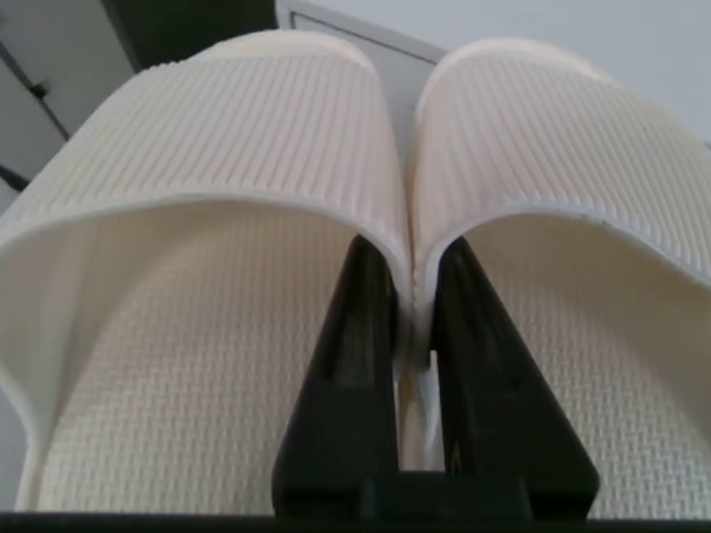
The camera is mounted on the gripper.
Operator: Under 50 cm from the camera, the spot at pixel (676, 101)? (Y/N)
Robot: Y
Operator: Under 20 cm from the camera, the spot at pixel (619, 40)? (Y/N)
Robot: N
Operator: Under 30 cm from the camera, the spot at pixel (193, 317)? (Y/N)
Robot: Y
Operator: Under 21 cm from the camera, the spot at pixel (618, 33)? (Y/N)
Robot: N
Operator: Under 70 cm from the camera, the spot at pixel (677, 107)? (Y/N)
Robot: Y
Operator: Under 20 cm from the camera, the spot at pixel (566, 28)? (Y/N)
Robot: N
